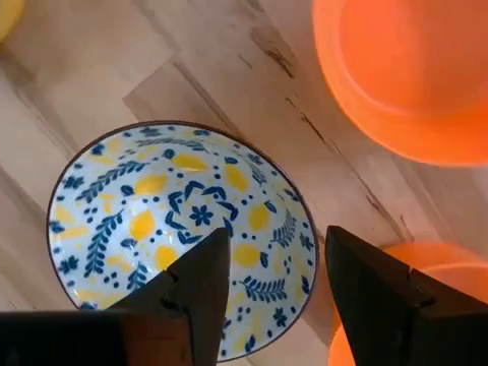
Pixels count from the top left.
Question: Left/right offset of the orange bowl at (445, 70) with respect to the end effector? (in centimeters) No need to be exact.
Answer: right by 9 centimetres

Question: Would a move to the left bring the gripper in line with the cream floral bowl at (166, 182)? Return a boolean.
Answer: true

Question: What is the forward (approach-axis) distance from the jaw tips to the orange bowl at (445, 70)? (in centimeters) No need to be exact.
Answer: ~8 centimetres

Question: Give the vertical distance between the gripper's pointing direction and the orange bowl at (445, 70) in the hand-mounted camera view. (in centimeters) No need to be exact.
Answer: up by 5 centimetres

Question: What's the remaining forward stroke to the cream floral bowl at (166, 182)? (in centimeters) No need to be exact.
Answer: ~7 centimetres

